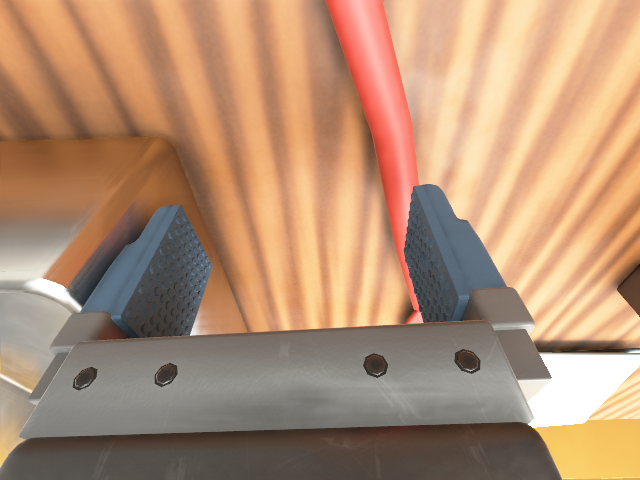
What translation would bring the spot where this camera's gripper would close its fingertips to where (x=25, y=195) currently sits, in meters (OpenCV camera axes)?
(-0.098, -0.012, -0.022)

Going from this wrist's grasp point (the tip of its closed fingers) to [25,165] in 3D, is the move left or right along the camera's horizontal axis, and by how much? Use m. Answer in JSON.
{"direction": "left", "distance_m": 0.113}

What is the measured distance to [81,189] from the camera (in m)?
0.110

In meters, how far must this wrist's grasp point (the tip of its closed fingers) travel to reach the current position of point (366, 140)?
0.056

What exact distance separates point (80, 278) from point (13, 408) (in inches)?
15.63

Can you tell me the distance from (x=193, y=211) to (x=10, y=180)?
0.229ft

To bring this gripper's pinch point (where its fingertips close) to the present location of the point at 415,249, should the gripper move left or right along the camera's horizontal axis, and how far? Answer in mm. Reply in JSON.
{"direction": "right", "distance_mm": 45}

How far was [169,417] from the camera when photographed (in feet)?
0.186

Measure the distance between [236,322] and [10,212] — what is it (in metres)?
0.157

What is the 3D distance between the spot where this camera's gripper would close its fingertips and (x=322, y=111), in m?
0.055

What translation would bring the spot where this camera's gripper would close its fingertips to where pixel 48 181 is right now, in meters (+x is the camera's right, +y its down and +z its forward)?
(-0.095, -0.018, -0.016)

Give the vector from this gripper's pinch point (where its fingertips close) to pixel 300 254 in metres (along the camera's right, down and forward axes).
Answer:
(-0.005, 0.014, 0.072)

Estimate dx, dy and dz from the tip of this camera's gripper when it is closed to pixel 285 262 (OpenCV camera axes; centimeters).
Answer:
(-1.6, 2.0, 7.7)

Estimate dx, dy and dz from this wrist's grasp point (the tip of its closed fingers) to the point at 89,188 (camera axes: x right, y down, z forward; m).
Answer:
(-0.076, -0.015, -0.020)

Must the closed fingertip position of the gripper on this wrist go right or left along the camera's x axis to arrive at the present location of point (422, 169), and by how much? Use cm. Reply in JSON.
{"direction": "right", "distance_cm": 6.2}

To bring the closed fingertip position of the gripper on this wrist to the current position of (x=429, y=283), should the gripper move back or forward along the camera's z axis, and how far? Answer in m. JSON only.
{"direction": "back", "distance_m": 0.028}

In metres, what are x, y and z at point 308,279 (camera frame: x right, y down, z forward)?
(-0.008, 0.029, 0.221)

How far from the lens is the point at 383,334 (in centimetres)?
6.5

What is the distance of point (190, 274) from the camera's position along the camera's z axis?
0.123 meters

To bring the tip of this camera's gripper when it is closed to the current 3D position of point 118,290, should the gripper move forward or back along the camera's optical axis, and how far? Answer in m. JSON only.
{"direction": "back", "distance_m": 0.042}
